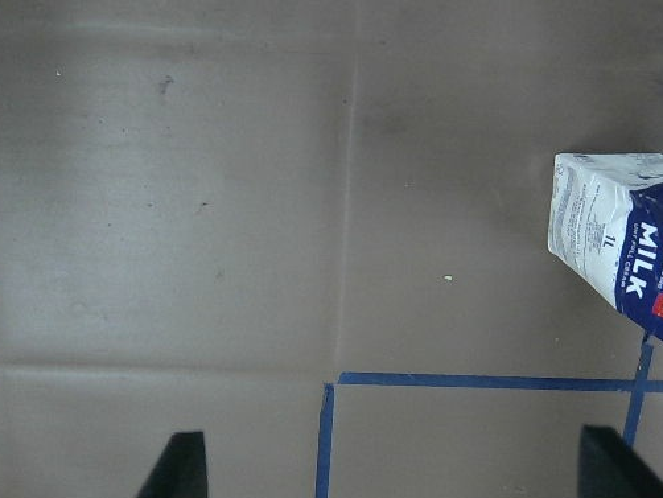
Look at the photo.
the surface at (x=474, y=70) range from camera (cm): 39
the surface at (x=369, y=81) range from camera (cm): 39
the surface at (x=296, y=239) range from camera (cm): 42
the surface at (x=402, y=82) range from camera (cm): 39
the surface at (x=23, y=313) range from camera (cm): 44
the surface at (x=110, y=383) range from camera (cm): 45
